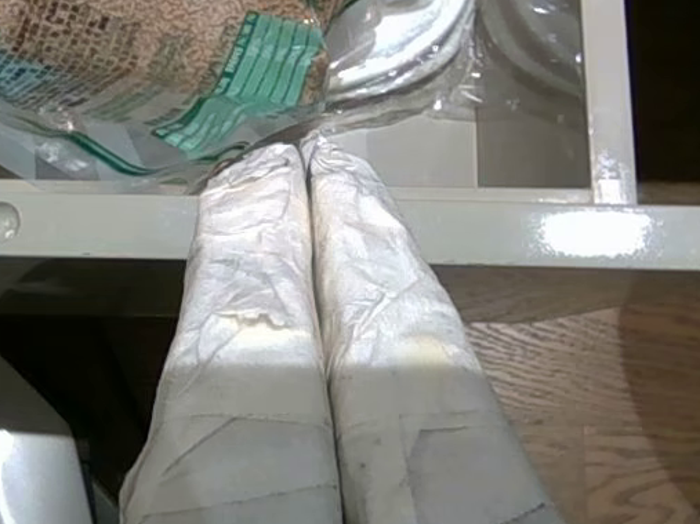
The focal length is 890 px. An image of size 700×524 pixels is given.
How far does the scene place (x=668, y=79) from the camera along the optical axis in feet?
2.893

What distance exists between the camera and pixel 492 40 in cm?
33.5

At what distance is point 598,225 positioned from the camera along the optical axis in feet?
0.660

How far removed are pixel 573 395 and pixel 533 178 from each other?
556mm

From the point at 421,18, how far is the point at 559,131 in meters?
0.063

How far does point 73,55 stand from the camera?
26.2 cm

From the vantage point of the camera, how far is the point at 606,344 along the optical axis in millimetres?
838

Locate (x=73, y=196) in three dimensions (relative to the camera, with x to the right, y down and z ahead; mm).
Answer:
(-62, -15, 196)

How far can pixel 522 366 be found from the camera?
823 mm

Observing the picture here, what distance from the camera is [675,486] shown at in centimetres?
82.4

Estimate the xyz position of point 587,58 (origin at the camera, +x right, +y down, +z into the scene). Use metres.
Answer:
(0.069, -0.061, 0.277)

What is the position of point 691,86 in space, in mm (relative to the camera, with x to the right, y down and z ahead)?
(313, -165, 883)

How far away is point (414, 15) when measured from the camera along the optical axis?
0.311 m

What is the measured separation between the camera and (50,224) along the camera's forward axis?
0.614 ft
